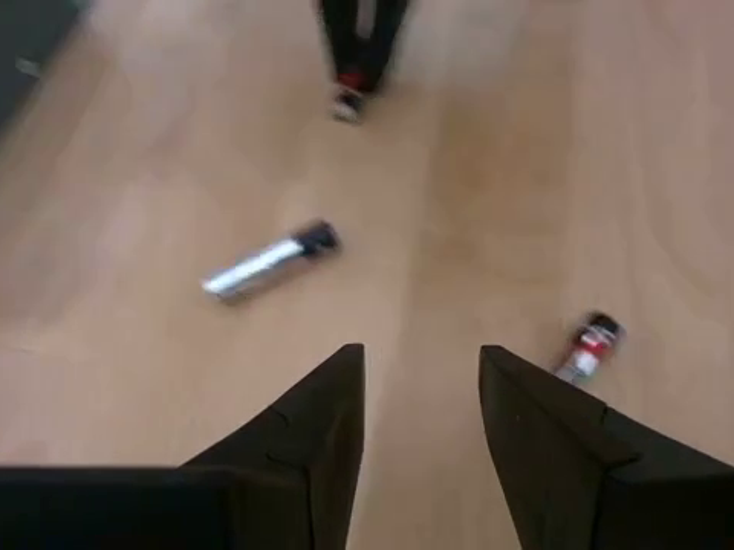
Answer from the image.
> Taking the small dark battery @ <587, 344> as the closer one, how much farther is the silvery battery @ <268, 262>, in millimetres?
About 25 mm
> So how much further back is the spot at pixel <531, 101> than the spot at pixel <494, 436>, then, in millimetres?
About 80 mm
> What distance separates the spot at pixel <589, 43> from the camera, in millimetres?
About 185 mm
